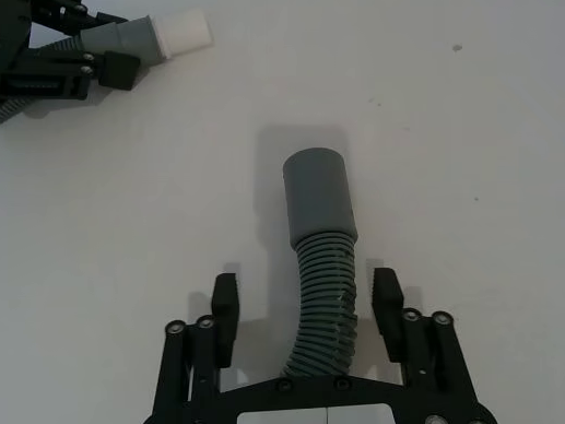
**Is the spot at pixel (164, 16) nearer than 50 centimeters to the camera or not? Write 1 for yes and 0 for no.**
1

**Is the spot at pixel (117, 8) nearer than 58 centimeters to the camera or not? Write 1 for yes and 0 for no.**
1

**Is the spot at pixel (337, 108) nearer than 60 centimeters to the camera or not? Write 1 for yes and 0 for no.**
1

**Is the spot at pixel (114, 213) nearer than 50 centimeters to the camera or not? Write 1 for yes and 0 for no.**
1

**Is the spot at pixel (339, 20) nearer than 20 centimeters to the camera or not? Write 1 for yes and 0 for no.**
0

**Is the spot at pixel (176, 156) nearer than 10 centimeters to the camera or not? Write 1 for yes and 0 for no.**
0

